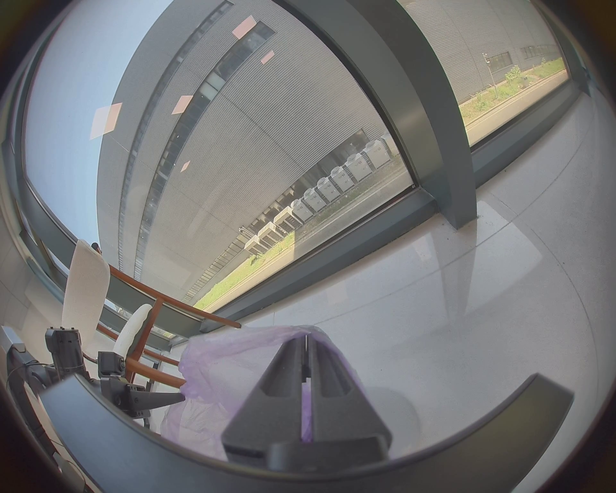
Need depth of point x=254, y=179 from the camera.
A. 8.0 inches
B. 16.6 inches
B
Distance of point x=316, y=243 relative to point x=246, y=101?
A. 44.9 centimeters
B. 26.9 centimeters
A
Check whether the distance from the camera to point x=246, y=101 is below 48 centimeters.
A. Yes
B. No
A
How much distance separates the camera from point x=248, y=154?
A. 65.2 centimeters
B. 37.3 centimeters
B
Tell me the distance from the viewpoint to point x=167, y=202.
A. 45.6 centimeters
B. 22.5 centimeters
A
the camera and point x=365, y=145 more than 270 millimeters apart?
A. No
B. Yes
B
